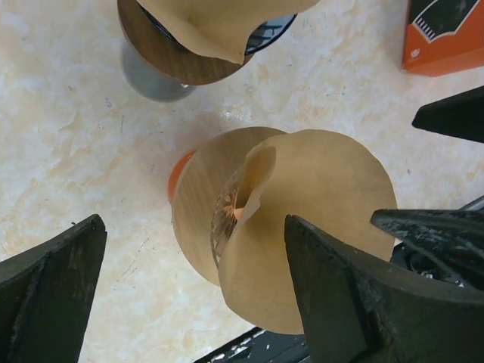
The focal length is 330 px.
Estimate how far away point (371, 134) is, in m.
0.410
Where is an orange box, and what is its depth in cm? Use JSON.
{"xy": [451, 34], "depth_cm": 35.2}
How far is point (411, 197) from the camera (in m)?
0.433
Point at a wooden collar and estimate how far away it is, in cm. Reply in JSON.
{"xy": [201, 189], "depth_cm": 22.0}
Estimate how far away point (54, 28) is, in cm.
32.1
